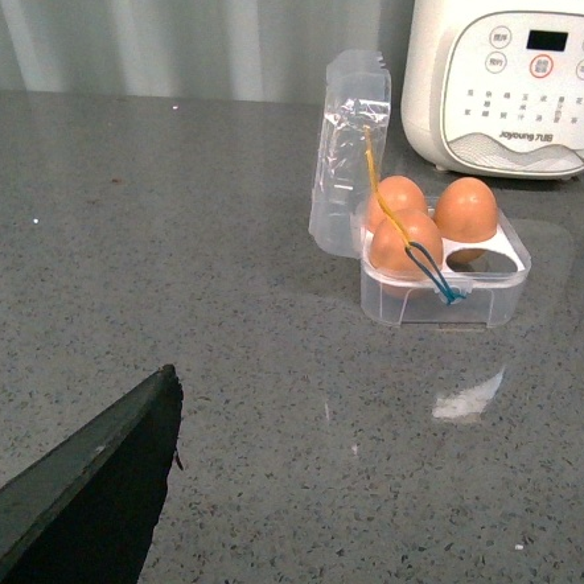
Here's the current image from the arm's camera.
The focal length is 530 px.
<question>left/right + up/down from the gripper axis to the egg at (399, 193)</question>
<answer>right by 2.4 centimeters, then down by 5.2 centimeters</answer>
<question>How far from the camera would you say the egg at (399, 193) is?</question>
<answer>approx. 33.0 centimeters</answer>
